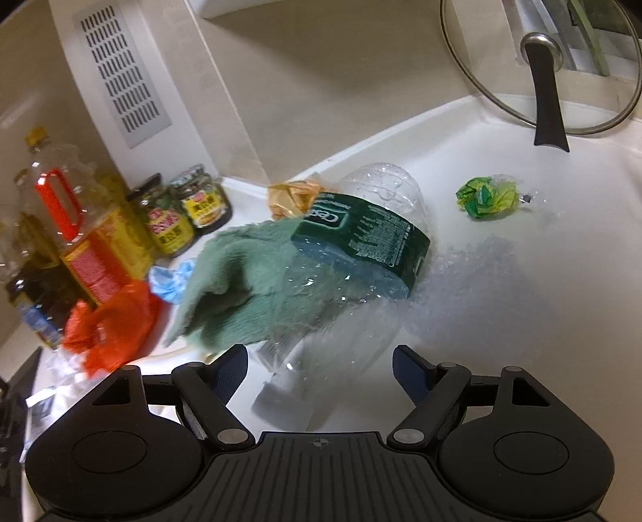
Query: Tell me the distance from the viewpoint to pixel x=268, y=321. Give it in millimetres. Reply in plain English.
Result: The depth of pixel x=268, y=321 is 190 millimetres.
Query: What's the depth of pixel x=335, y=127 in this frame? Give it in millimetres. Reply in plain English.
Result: The camera is separated from pixel x=335, y=127 by 321 millimetres.
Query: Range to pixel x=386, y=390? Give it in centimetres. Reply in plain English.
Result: In camera coordinates, pixel x=386, y=390 has a depth of 16.5 centimetres.
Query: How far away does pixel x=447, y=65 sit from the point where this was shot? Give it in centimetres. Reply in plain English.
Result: From the viewpoint of this photo, pixel x=447, y=65 is 37.7 centimetres away.
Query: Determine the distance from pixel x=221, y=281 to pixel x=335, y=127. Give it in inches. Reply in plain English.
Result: The straight-line distance between pixel x=221, y=281 and pixel x=335, y=127 is 9.4 inches.
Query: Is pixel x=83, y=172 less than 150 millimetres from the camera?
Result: No
